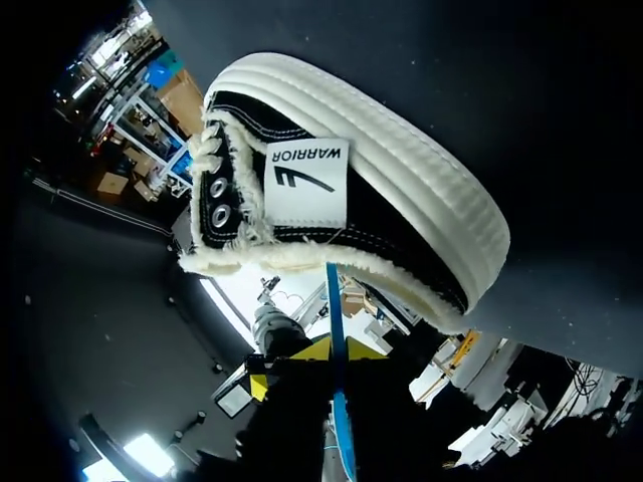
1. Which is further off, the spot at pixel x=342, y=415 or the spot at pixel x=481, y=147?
The spot at pixel x=342, y=415.
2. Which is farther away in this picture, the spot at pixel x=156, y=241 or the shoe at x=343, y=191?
The spot at pixel x=156, y=241.
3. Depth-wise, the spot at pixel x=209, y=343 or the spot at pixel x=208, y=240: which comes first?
The spot at pixel x=208, y=240.
